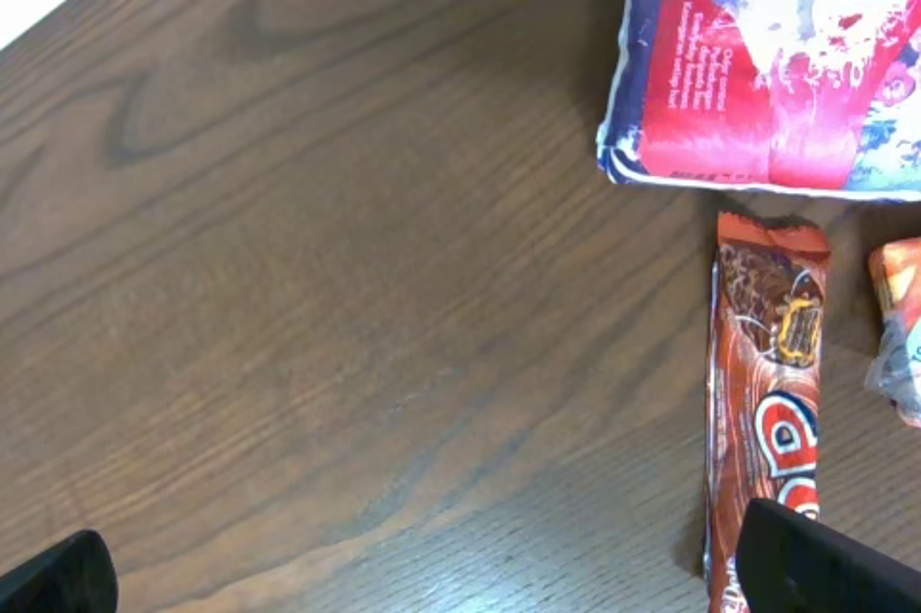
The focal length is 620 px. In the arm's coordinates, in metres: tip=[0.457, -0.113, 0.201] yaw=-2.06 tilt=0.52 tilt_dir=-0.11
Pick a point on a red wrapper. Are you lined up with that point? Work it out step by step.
Red wrapper: pixel (770, 265)
Where the gripper would land: (497, 435)
Offset right in the picture ≈ 0.117 m
Offset up in the picture ≈ 0.077 m
Picture right, in the arm's axes = (cos(yaw), sin(yaw)) = (cos(-2.06), sin(-2.06)) = (-0.470, -0.883)
Picture up, in the arm's axes = (-sin(yaw), cos(yaw)) = (0.883, -0.470)
Move = offset right * picture right + offset up * picture up = 0.117 * (-0.470, -0.883) + 0.077 * (0.883, -0.470) = (0.013, -0.140) m
New position = tip + move = (0.457, -0.113) + (0.013, -0.140) = (0.470, -0.253) m
Length of the move = sqrt(0.013^2 + (-0.140)^2) = 0.141 m
Lined up (within 0.02 m)? 0.141 >= 0.02, so no
